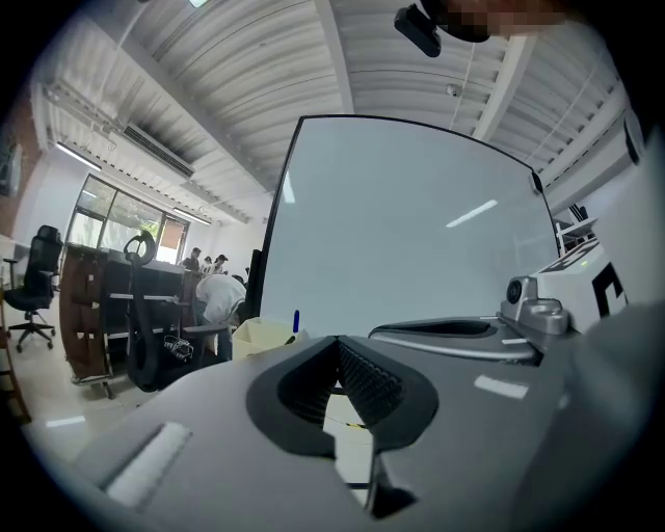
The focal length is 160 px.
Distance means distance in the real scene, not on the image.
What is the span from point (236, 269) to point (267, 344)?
3571 mm

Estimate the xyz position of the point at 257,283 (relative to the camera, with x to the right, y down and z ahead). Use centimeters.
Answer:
(-18.8, 4.8, 36.8)

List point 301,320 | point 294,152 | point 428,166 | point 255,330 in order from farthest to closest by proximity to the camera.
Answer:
point 294,152, point 428,166, point 301,320, point 255,330

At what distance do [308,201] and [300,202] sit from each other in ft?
0.067

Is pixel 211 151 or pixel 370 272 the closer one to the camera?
pixel 370 272

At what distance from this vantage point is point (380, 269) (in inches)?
13.82

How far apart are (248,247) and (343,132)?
3473 millimetres

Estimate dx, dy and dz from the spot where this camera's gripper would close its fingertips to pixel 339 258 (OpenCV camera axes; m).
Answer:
(0.008, -0.067, 0.255)

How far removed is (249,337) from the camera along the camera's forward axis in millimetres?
295

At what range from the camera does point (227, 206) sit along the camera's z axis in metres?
3.340

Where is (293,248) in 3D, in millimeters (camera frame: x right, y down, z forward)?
(-97, -38, 381)

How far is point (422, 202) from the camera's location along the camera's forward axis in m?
0.372

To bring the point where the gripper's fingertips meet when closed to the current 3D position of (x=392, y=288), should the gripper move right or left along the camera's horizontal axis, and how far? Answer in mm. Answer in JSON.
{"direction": "right", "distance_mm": 128}

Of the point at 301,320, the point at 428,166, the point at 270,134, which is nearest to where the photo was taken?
the point at 301,320

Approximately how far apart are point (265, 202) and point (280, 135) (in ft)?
5.400

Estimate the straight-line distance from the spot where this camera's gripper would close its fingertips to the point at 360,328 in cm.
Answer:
24.4

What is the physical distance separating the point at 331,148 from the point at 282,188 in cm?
21.0

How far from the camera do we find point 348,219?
38.1cm

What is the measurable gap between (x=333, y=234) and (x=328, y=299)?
0.157 metres

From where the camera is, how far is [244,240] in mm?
3373

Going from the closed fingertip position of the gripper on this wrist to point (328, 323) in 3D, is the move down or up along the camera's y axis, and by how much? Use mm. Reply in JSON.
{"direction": "down", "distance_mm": 81}

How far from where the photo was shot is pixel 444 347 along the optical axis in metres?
0.069

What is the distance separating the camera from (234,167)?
2183 mm

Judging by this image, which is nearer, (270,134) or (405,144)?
(405,144)

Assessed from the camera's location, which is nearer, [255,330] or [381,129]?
[255,330]

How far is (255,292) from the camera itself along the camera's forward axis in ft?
1.192

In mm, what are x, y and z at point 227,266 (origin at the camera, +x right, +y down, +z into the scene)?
(-2461, 58, 3262)
